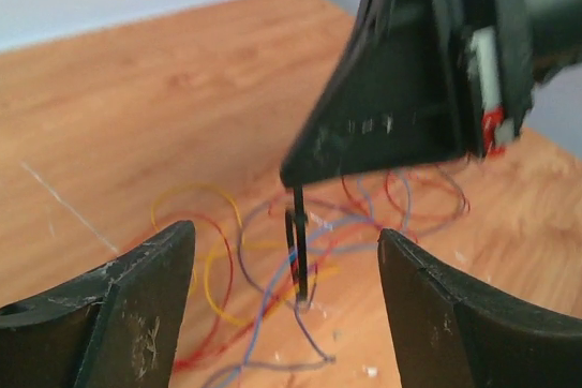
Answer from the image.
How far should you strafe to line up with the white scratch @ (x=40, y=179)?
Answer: 9.1 inches left.
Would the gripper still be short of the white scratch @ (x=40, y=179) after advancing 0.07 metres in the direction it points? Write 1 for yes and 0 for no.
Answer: 1
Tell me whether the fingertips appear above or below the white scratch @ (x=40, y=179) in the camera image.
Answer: Below.
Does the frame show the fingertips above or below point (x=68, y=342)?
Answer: Above.
